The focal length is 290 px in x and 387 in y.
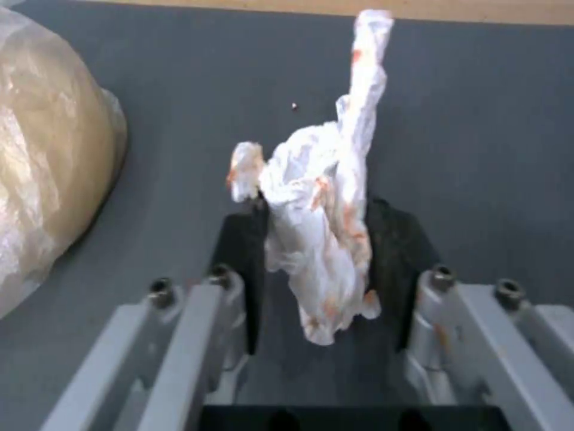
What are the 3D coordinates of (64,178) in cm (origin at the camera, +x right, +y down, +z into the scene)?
(-8.6, -1.0, 11.1)

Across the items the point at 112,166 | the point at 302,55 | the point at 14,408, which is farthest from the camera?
the point at 302,55

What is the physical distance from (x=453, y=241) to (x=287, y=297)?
2.77 inches

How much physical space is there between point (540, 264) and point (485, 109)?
0.063 metres

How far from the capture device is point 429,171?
13.2cm

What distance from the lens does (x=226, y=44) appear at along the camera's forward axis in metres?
0.166

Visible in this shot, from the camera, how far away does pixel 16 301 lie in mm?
109

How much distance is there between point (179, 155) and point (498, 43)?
18.1cm

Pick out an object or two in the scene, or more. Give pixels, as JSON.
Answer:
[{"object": "crumpled white tissue", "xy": [323, 198]}]

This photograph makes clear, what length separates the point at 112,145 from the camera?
13.2cm

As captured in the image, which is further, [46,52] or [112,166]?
[112,166]

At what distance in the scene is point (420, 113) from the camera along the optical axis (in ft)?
0.477

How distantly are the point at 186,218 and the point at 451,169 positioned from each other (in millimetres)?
119

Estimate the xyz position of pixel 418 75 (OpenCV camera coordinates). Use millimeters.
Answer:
(69, -55, 155)

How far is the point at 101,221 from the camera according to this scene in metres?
0.124

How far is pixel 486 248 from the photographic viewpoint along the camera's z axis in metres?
0.118

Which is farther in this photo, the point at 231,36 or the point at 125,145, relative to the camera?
the point at 231,36

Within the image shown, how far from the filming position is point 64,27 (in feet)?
0.570
